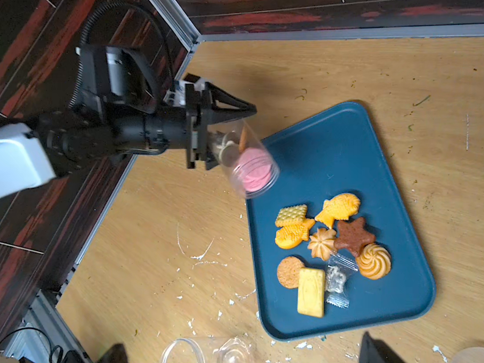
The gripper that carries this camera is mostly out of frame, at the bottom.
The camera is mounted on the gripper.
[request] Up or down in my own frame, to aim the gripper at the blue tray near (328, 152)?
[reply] down
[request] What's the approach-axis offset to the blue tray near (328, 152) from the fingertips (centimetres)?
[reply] around 38.1 cm
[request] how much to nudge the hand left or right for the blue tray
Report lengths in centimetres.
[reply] right by 13.5 cm
